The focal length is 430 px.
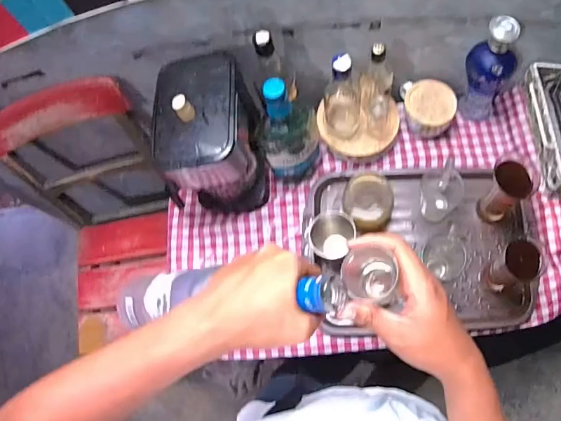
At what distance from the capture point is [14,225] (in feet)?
5.887

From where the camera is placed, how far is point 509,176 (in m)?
0.593

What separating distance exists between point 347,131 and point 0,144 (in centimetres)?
79.0

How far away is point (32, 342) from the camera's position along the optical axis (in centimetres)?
166.8

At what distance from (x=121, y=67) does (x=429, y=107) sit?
1.929ft

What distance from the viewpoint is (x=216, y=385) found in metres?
1.396

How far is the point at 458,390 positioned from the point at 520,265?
31.3 centimetres

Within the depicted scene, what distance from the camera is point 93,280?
45.81 inches

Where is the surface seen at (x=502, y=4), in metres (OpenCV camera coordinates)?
(0.345, -0.345, 0.576)

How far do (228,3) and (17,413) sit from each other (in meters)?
0.609

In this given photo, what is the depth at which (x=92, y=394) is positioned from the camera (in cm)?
30.4

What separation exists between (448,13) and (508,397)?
122.4 cm

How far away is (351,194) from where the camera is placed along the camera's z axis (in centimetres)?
73.6

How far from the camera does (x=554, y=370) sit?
120.8 cm

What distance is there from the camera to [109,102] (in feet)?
2.734

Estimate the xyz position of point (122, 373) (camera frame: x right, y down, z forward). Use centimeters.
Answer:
(-13.0, 12.6, 31.1)

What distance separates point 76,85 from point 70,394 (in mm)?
653

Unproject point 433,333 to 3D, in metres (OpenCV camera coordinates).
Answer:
(0.123, 0.100, 0.327)
